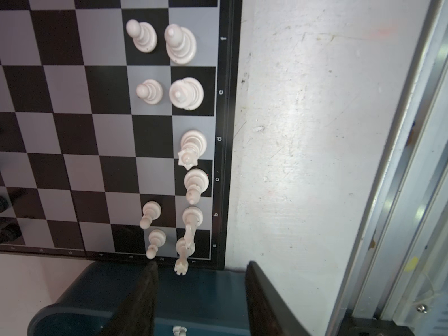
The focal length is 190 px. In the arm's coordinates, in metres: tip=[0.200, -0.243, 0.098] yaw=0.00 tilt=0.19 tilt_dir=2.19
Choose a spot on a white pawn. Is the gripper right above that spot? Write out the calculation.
White pawn: at (141, 31)
Going straight down, the gripper lands at: (207, 203)
Error right in the picture: about -0.039 m
Error up in the picture: about 0.114 m
Picture right, in the arm's axes = (cos(yaw), sin(yaw)) = (cos(0.00), sin(0.00)) = (1.000, 0.000)
Picture up, in the arm's axes = (-sin(yaw), cos(yaw)) = (0.000, 1.000)
Move = error right * picture right + error up * picture up = -0.039 * (1.000, 0.000) + 0.114 * (0.000, 1.000) = (-0.039, 0.114) m
Goal = tip + move = (0.200, -0.243) + (-0.039, 0.114) = (0.161, -0.129) m
Length of the move = sqrt((-0.039)^2 + 0.114^2) = 0.120 m
Lined up (within 0.02 m)? 0.120 >= 0.02, so no
